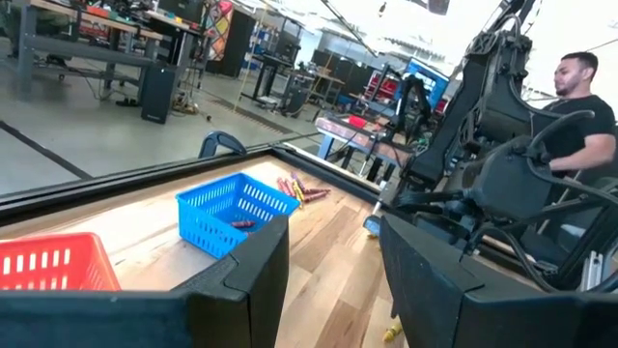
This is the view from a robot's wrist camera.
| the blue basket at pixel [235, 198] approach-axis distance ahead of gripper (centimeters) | 35.6 |
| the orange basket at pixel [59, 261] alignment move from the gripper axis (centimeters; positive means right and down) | [-21.2, +9.3] |
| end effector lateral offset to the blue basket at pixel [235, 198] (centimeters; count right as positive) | -13.1 |
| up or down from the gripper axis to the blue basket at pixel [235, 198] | down |
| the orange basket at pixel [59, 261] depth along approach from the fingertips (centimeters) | 11.3 |
